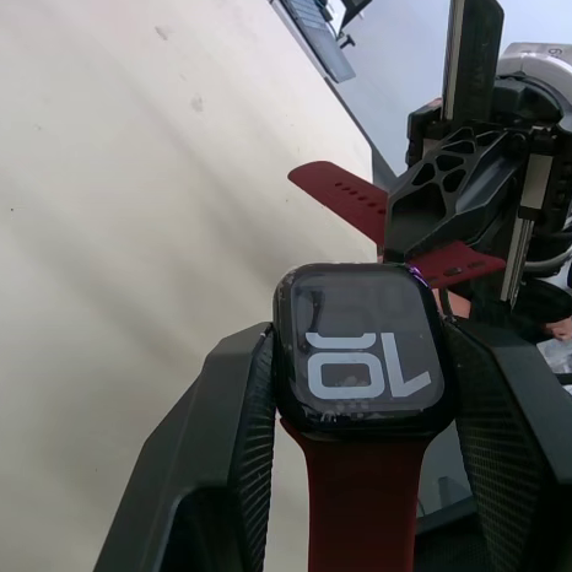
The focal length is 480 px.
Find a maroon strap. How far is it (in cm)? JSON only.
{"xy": [362, 484], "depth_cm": 8.8}
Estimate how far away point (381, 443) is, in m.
0.086
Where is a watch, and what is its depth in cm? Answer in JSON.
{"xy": [365, 379], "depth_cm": 8.6}
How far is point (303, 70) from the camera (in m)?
0.541
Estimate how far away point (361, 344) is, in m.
0.091
